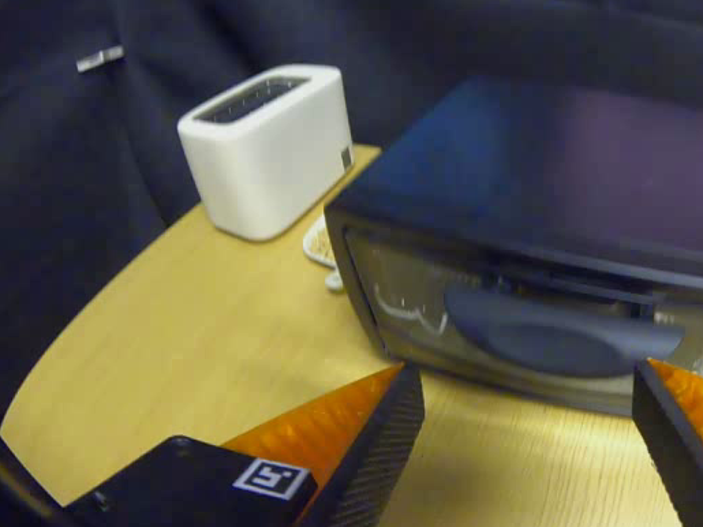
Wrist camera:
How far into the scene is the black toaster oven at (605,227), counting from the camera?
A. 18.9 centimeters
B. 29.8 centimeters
A. 18.9 centimeters
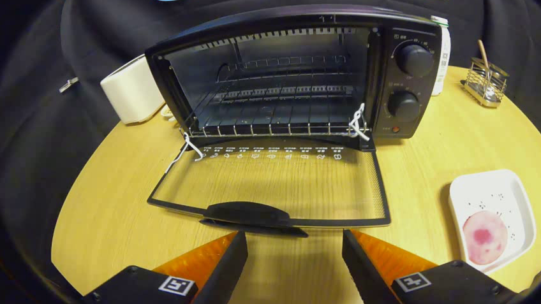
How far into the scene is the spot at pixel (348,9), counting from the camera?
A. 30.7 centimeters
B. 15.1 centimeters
B. 15.1 centimeters
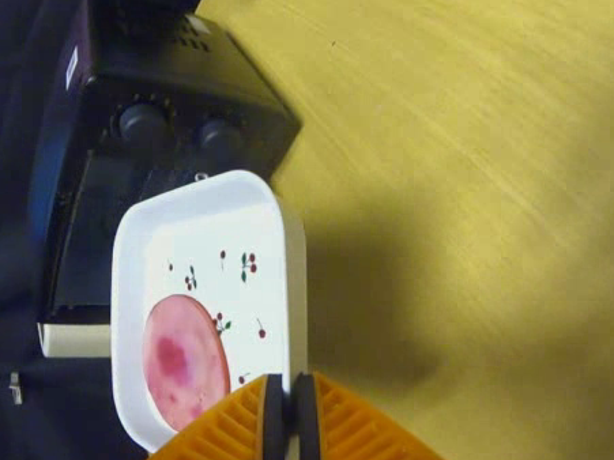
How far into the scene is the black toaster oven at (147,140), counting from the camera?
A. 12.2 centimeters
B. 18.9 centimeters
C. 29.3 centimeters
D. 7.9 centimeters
C. 29.3 centimeters
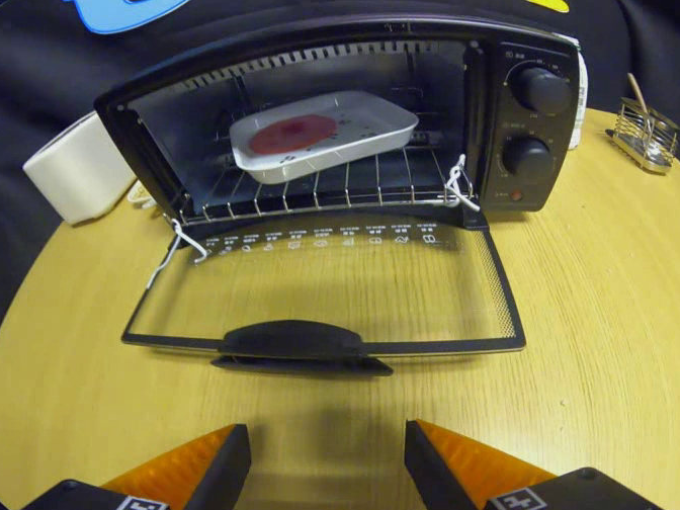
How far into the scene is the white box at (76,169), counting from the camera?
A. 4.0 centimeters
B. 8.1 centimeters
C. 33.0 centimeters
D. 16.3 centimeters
C. 33.0 centimeters
